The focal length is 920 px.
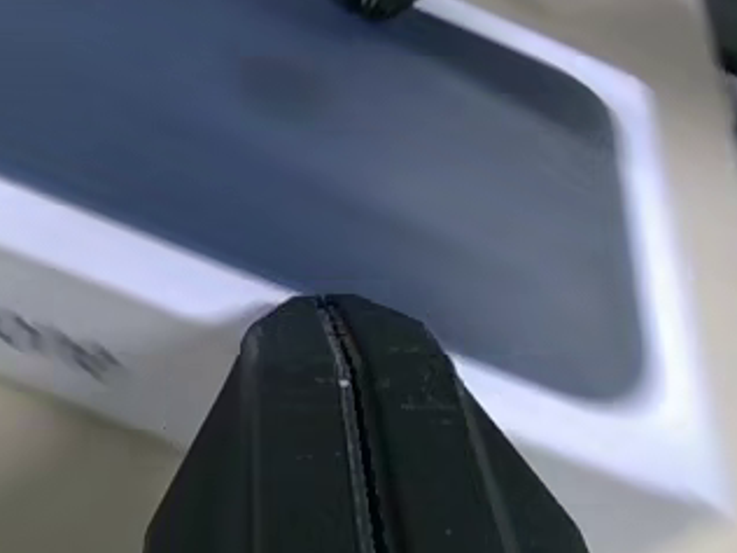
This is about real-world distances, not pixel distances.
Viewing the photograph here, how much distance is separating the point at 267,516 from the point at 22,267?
0.045m

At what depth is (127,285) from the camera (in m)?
0.094

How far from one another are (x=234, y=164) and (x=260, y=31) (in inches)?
1.26

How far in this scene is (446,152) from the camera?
13.4 centimetres

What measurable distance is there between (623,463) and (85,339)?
6.3 cm

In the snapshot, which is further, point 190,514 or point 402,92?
point 402,92

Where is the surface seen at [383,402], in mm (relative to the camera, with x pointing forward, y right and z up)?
(73, 1, -10)

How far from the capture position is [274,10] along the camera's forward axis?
139 mm

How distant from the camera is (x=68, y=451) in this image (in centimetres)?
10.7

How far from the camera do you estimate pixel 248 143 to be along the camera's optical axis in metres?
0.115

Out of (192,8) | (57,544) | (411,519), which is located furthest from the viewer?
(192,8)

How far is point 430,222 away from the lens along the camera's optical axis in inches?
4.72

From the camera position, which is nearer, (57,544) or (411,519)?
(411,519)

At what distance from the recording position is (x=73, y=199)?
0.097 m

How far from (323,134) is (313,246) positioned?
0.023m

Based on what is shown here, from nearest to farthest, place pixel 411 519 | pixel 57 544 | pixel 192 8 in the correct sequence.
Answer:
pixel 411 519, pixel 57 544, pixel 192 8

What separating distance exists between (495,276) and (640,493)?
0.100 ft

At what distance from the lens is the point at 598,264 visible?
13.4 cm

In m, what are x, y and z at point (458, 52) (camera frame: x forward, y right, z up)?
(0.157, 0.015, 0.038)

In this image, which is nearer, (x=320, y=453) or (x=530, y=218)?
(x=320, y=453)

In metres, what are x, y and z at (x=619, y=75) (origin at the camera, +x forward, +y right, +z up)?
(0.176, 0.045, 0.037)

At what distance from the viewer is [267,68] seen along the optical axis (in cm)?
12.8
